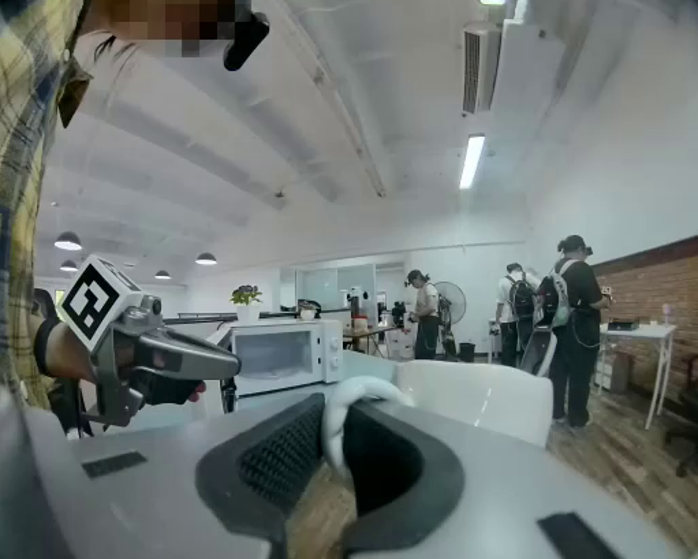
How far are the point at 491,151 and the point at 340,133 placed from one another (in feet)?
7.179

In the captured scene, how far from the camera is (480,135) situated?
6.071 feet

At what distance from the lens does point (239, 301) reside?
0.721m

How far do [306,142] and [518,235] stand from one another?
13.163 ft

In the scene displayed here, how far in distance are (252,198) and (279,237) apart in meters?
1.096

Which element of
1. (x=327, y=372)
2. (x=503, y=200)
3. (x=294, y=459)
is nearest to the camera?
(x=294, y=459)

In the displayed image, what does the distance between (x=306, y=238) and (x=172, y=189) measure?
303.4cm

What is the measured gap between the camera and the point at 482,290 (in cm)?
339.8

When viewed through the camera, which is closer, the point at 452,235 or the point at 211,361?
the point at 211,361

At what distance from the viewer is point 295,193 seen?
13.551 ft

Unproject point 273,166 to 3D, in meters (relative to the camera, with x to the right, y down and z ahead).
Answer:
(-1.313, -2.043, 3.312)

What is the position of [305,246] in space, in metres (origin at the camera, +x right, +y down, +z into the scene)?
(-0.987, -0.753, 4.585)

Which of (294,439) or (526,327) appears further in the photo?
(526,327)

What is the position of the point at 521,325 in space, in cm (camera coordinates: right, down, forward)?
(219.8, 55.3, 216.1)

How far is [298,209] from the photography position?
4.732 meters

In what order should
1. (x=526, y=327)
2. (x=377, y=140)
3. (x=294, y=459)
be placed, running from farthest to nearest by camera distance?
1. (x=377, y=140)
2. (x=526, y=327)
3. (x=294, y=459)

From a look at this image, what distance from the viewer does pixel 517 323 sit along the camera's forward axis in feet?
7.355

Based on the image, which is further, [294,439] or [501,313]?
[501,313]

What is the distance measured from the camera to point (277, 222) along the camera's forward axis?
4.824 meters

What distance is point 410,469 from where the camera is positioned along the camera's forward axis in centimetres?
5.7

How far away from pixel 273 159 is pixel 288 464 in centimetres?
395.2

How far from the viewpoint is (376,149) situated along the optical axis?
2911 millimetres

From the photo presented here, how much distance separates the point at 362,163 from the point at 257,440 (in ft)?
12.072
